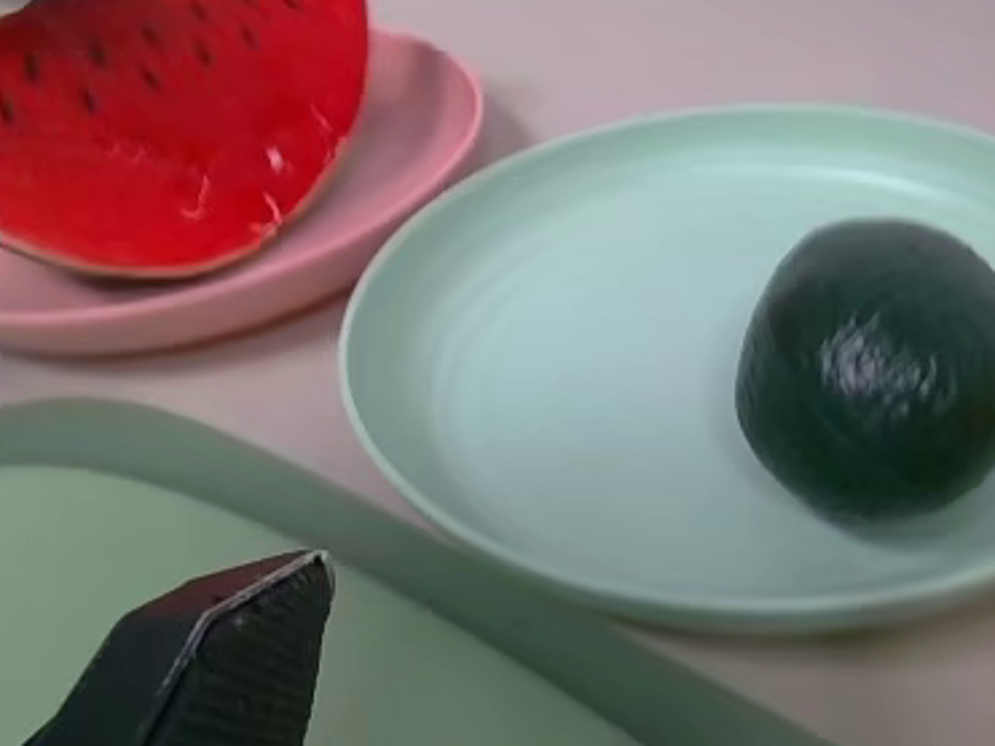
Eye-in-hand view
Someone directly in front of the camera, looking back at it, wants to face the avocado. Should they turn left or right? left
Which side of centre, left or right, is the only one the avocado is absent from? left
